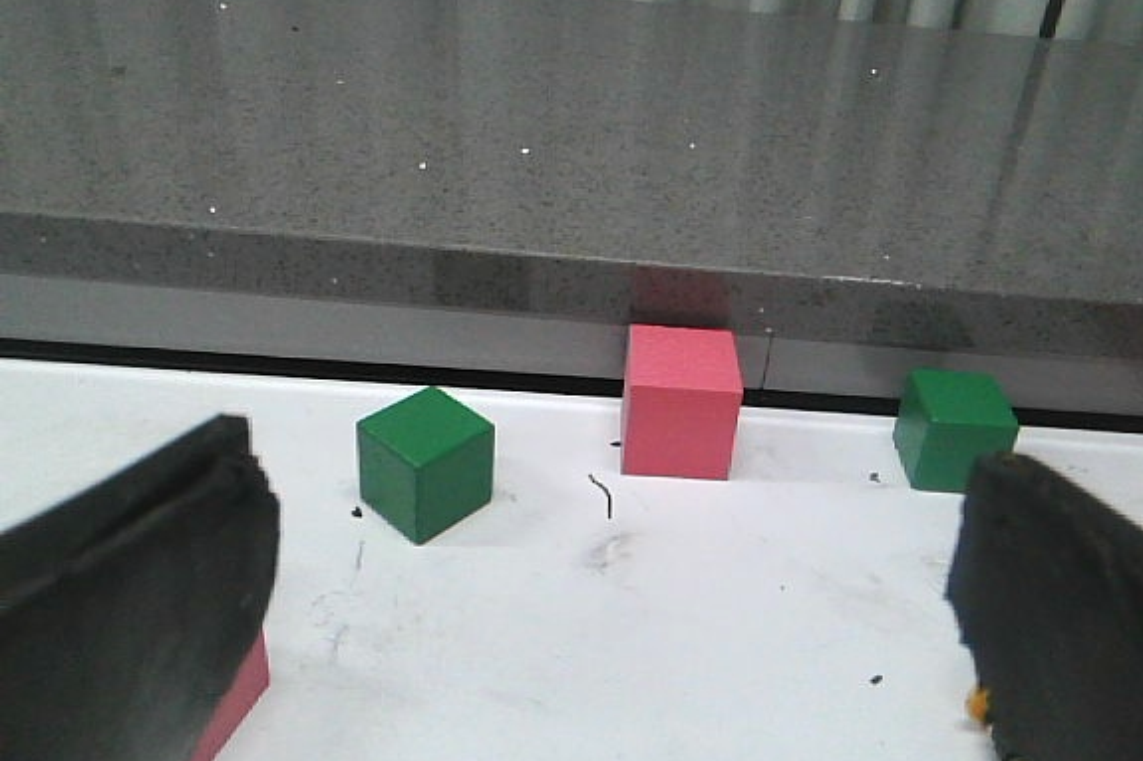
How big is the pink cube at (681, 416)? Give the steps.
Actual size: about 8.0 cm
Opposite edges: (678, 474), (687, 328)
Apparent size = sqrt((687 - 678)^2 + (474 - 328)^2) = 146 px
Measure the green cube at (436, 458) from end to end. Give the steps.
Actual size: about 7.4 cm
Opposite edges: (361, 496), (493, 430)
Apparent size = sqrt((493 - 361)^2 + (496 - 430)^2) = 148 px
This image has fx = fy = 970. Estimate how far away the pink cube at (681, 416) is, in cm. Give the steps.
Depth = focal length * actual size / apparent size = 970 * 8.0 / 146 = 53.2 cm
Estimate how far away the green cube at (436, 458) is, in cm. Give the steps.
Depth = focal length * actual size / apparent size = 970 * 7.4 / 148 = 48.5 cm
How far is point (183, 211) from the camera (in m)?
0.547
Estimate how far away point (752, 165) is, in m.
0.682
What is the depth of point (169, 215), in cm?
54.0
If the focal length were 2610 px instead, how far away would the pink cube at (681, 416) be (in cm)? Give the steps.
Depth = focal length * actual size / apparent size = 2610 * 8.0 / 146 = 143.0 cm
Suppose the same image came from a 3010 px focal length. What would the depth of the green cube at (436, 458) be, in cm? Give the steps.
Depth = focal length * actual size / apparent size = 3010 * 7.4 / 148 = 150.5 cm
